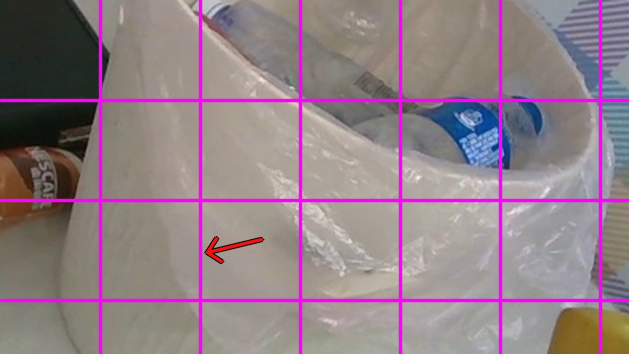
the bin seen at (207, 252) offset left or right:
Left 1 cm
